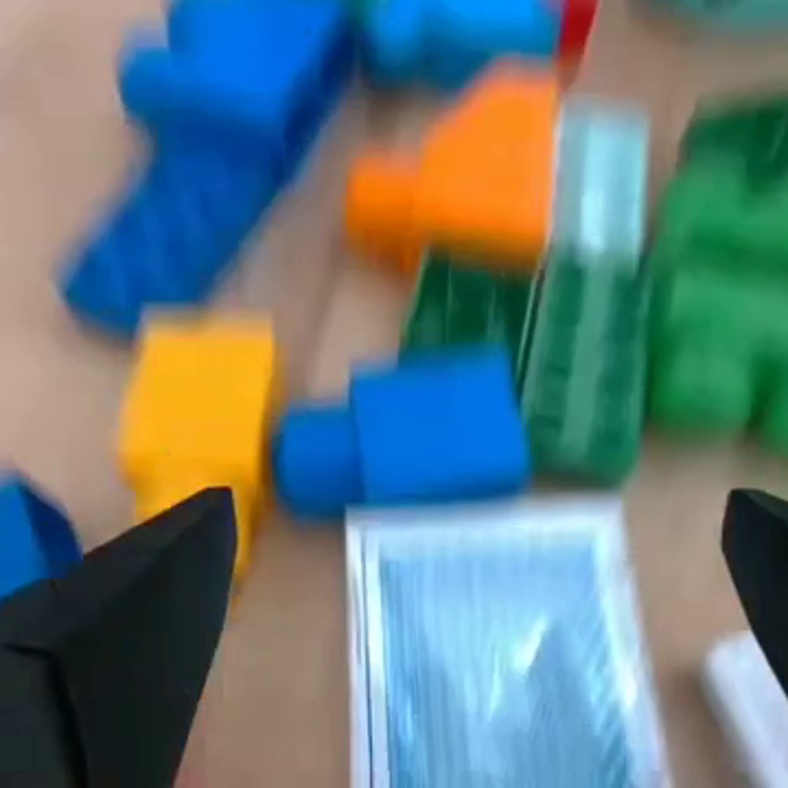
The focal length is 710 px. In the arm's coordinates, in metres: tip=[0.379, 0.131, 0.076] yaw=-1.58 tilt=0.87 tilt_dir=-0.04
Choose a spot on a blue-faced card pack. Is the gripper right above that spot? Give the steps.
Blue-faced card pack: at (506, 635)
Going straight down, the gripper lands at: (457, 605)
Gap right in the picture ~ 0.011 m
Gap up in the picture ~ -0.006 m
Picture right, in the arm's axes = (cos(yaw), sin(yaw)) = (cos(-1.58), sin(-1.58)) = (-0.009, -1.000)
Picture up, in the arm's axes = (-sin(yaw), cos(yaw)) = (1.000, -0.009)
Move = gap right * picture right + gap up * picture up = 0.011 * (-0.009, -1.000) + (-0.006) * (1.000, -0.009) = (-0.006, -0.011) m
Goal = tip + move = (0.379, 0.131) + (-0.006, -0.011) = (0.373, 0.120) m
Distance to move = sqrt((-0.006)**2 + (-0.011)**2) = 0.013 m
Lined up (within 0.02 m)? 0.013 < 0.02, so yes
